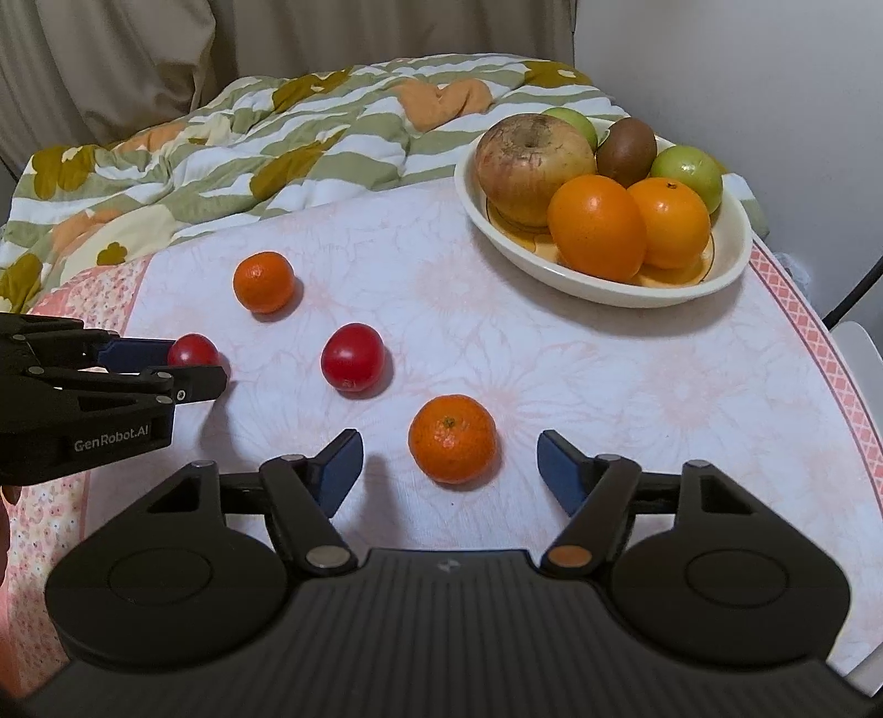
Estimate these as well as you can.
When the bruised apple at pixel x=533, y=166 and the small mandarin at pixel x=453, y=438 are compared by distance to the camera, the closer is the small mandarin.
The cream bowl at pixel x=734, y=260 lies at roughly 8 in from the camera.
